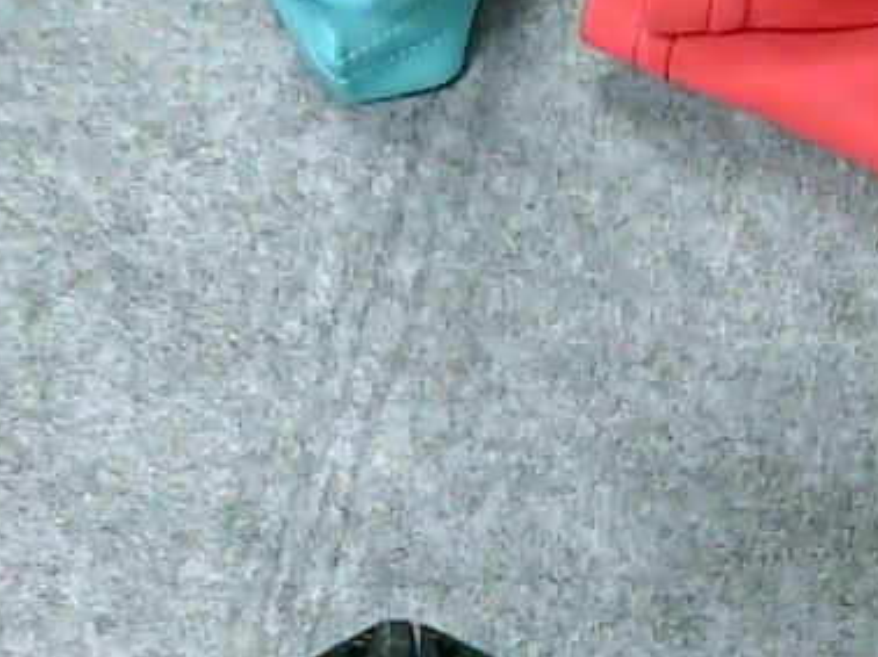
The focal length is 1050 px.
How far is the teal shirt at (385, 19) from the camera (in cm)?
19.9
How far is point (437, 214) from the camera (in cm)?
21.0
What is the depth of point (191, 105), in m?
0.214
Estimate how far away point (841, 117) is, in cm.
18.8
